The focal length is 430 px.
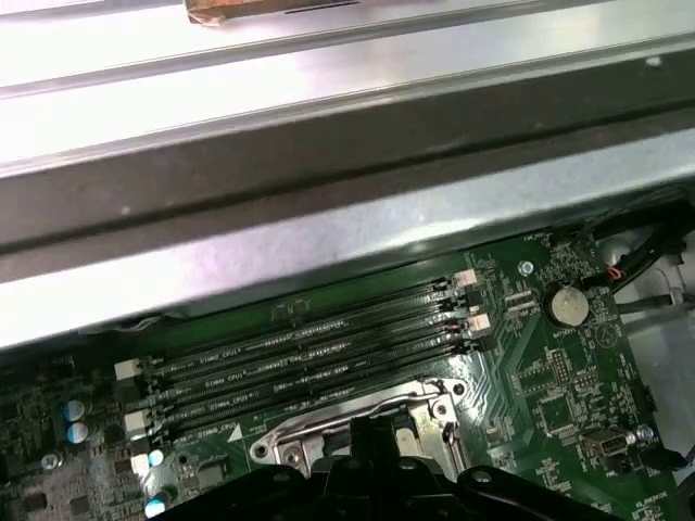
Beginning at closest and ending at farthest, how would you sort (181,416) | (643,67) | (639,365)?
(643,67) → (181,416) → (639,365)

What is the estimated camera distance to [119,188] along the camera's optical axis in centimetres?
4.9

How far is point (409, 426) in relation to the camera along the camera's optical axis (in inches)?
7.67

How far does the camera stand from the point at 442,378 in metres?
0.20

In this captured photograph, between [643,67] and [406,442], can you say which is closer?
[643,67]

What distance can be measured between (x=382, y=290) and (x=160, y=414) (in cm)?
11.1

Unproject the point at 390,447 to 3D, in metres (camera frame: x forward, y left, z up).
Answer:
(0.121, -0.012, -0.051)

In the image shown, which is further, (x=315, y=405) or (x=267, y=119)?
(x=267, y=119)

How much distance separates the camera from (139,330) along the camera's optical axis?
0.19 meters

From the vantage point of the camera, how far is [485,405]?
0.21m

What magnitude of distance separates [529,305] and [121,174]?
20.8 cm

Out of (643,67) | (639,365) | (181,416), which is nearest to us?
(643,67)

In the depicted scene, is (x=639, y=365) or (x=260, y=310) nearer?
(x=260, y=310)

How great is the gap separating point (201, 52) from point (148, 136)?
2.18 inches

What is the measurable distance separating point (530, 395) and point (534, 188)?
182 millimetres

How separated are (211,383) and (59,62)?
7.27 inches

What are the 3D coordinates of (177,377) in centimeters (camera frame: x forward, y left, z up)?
(18.6, 7.3, -4.8)

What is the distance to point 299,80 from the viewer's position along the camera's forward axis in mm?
239

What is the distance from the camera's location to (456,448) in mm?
196

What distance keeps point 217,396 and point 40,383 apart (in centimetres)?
7.4

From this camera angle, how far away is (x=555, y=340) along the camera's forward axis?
217mm

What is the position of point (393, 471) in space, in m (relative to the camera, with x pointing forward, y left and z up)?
(0.108, -0.012, -0.052)

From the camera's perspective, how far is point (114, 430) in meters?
0.18
